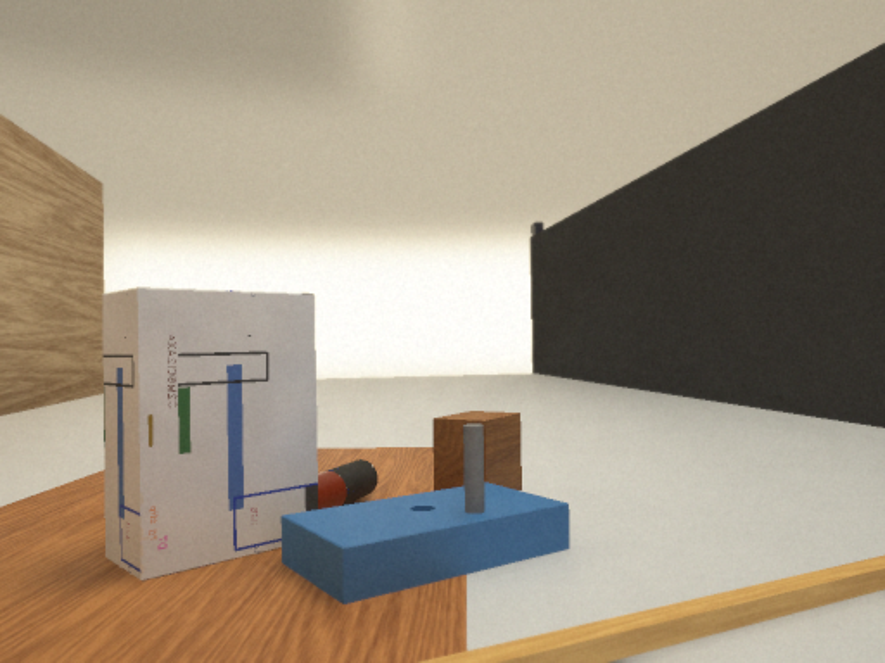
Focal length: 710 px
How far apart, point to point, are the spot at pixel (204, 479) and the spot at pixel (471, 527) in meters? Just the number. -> 0.109
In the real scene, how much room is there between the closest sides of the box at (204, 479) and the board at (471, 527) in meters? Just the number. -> 0.018
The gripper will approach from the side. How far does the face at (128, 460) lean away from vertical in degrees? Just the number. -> 0
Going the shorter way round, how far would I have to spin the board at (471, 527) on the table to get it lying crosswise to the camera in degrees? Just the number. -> 34
